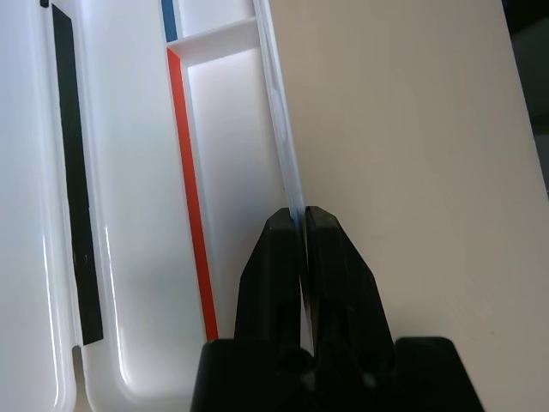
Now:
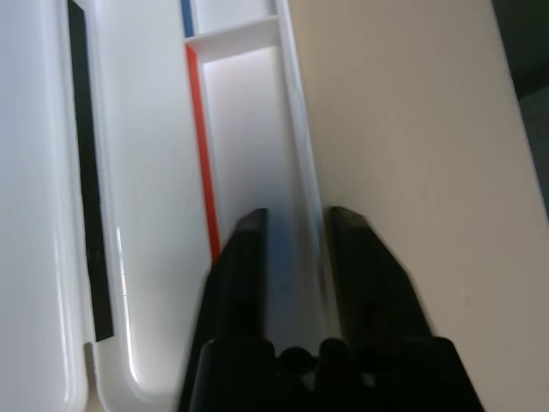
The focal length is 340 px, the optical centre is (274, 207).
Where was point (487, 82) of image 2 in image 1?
[516, 147]
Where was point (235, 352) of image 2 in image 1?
on the gripper
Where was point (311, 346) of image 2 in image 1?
hidden
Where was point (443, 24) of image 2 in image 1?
[479, 94]
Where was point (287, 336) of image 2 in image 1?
hidden
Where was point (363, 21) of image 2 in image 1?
[409, 86]
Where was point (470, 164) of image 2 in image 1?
[499, 217]
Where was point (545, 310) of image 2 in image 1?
out of view
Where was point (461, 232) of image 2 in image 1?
[490, 276]
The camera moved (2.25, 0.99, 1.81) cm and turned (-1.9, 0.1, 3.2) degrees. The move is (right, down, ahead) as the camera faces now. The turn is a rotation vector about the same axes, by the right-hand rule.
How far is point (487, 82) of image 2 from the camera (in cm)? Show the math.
Match in image 1: (516, 147)
Lens distortion: small
Corrected for the turn = (516, 147) rotated by (1.9, -0.1, -3.2) degrees = (513, 122)
Shift in y = 122 − 82 = 40 px
Pixels from centre = 122 − 207 = -85 px
Depth = (focal length × move down − pixels from centre × move ahead) ÷ shift = (340 × 0.99 − (-85) × 1.81) ÷ 40 = (336.6 − (-153.85)) ÷ 40 = 490.45 ÷ 40 = 12.3 cm
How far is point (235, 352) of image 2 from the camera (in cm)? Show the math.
Match in image 1: it moves with the camera, so can't triangulate
Estimated depth ≈ 6.2 cm
